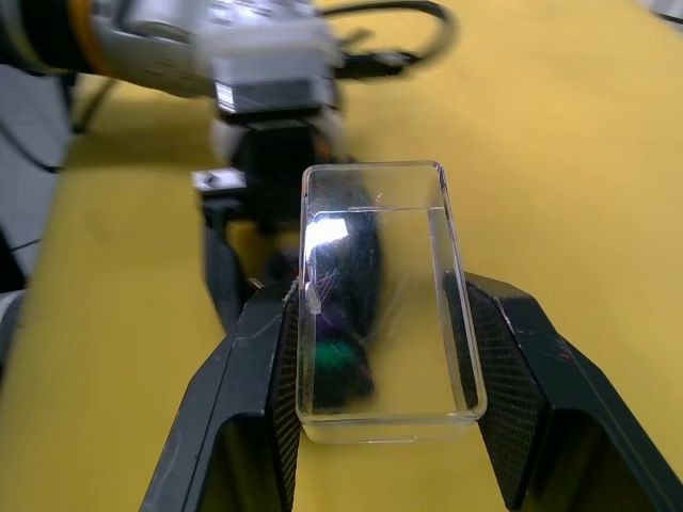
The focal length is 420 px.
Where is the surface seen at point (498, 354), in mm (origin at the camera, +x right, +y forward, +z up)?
(27, 73, -18)

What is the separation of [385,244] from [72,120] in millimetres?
280

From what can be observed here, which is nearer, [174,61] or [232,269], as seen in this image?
[232,269]

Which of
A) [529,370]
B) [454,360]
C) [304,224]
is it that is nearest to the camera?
[529,370]

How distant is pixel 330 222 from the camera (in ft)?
0.35

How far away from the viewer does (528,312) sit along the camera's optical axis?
7.2 centimetres

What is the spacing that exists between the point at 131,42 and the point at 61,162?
0.09 m

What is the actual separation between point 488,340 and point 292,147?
0.420ft

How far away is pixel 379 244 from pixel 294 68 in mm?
82

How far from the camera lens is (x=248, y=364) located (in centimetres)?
6.4

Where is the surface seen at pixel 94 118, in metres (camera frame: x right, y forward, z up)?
(-0.170, 0.282, 0.091)

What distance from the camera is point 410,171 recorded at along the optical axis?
0.11 meters

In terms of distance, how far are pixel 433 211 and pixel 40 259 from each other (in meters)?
0.21

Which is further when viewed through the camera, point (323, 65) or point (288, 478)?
point (323, 65)

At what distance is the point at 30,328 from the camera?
0.618 feet

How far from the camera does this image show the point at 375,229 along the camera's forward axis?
0.350 feet

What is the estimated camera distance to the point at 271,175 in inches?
7.21

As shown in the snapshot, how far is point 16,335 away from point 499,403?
209 mm

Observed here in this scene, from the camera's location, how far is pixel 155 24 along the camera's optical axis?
0.21m

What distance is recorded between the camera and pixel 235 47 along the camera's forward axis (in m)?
0.15

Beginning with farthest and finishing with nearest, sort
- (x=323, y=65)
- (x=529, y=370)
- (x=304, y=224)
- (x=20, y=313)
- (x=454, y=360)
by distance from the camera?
1. (x=20, y=313)
2. (x=323, y=65)
3. (x=304, y=224)
4. (x=454, y=360)
5. (x=529, y=370)

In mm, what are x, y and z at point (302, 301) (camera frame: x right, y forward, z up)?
(-9, 92, -11)
